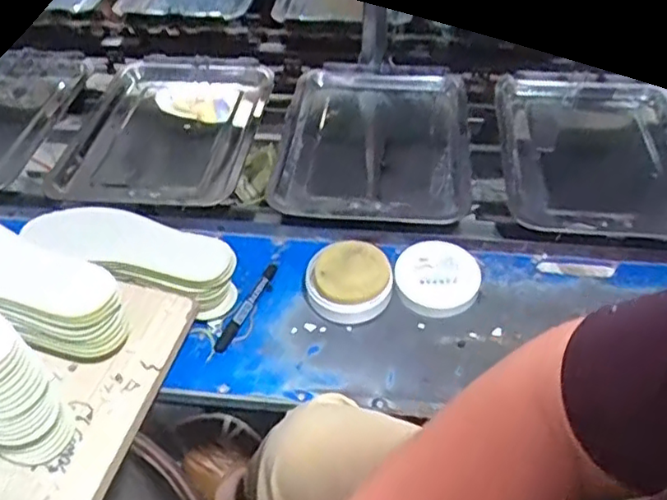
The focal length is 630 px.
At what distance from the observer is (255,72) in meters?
1.114

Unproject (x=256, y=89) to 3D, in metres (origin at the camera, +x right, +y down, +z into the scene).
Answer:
(-0.135, -0.280, 1.105)

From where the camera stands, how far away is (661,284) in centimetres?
82.5

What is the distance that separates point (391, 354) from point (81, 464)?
1.120 feet

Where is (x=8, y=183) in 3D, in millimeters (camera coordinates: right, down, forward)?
(-474, -97, 927)

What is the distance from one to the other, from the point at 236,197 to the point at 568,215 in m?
1.236

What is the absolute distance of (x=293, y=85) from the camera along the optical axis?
1.100 metres

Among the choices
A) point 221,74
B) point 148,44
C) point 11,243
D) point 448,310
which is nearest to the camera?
point 11,243

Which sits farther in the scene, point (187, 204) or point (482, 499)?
point (187, 204)

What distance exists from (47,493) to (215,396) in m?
0.182

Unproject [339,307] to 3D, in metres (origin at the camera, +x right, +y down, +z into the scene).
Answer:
(0.007, 0.069, 0.771)

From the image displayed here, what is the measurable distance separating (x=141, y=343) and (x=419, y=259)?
35.9 centimetres

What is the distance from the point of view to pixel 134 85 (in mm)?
1109

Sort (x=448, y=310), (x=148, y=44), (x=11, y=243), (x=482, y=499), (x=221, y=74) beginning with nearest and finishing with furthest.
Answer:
(x=482, y=499) → (x=11, y=243) → (x=448, y=310) → (x=221, y=74) → (x=148, y=44)

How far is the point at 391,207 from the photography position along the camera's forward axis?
84.6 centimetres

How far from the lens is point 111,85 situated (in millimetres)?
1082

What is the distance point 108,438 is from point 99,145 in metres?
0.520

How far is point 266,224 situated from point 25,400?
1.511 ft

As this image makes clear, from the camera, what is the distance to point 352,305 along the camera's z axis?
2.511ft

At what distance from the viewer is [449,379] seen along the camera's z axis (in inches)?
28.33

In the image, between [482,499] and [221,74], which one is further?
[221,74]

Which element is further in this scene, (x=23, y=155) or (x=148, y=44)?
(x=148, y=44)

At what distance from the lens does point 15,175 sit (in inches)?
36.76
